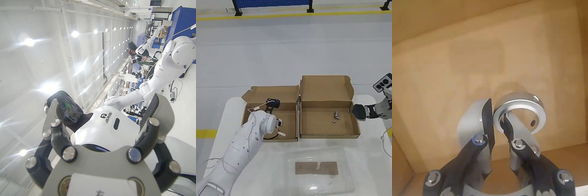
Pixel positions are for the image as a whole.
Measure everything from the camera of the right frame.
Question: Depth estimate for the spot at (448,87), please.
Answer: 18.7 cm

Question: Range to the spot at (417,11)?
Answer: 14.1 cm

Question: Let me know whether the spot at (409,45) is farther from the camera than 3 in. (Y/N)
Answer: Y

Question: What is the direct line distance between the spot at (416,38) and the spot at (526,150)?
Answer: 19.0 cm

